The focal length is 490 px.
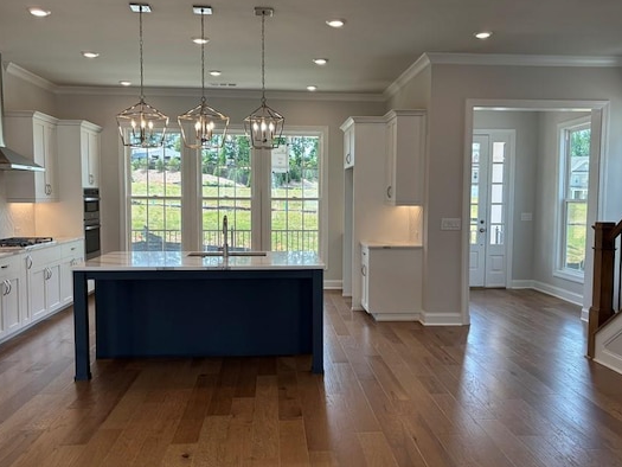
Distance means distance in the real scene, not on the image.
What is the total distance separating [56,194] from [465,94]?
510 centimetres

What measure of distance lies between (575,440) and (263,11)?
3699 millimetres

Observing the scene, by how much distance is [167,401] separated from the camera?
341cm

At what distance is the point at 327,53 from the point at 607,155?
3310mm

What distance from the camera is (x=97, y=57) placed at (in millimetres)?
5333

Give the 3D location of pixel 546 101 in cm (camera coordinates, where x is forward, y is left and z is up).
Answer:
(524, -255, 143)

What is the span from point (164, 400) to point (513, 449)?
2.27 m

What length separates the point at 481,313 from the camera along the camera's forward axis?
19.4 feet

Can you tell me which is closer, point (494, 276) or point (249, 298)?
point (249, 298)

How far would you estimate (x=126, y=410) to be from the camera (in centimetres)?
326

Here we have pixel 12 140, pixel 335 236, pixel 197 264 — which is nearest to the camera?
pixel 197 264

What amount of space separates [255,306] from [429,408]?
1.71m

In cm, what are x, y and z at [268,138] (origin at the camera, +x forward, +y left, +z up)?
(424, 37, 83)

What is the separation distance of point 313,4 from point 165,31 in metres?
1.50

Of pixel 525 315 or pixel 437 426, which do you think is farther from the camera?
pixel 525 315

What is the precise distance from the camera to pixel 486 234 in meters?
7.44

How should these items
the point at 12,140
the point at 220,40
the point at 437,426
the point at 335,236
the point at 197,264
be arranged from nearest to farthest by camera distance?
the point at 437,426 < the point at 197,264 < the point at 220,40 < the point at 12,140 < the point at 335,236

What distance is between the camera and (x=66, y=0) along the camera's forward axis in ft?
12.3

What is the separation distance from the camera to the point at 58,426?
3.03 meters

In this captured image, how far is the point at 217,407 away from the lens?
3.31m

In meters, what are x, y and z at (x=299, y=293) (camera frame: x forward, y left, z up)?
(4.27, 0.10, -0.52)

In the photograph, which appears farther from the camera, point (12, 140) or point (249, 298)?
point (12, 140)

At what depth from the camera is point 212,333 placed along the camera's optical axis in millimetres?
4278
